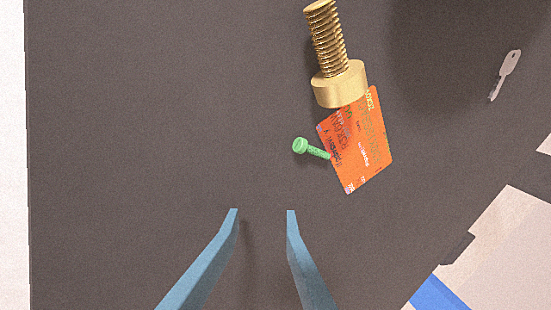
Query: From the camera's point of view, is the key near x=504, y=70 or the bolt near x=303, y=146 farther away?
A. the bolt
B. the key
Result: B
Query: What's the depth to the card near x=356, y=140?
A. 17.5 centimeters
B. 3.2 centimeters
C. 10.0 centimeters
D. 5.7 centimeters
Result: A
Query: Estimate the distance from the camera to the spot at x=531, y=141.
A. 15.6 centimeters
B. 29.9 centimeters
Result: B
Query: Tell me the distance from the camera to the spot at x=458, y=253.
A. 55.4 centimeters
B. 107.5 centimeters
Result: B
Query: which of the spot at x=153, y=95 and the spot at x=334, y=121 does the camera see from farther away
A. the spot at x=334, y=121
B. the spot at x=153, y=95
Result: A
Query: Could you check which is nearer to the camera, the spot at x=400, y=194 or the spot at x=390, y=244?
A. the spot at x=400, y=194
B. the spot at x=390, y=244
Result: A
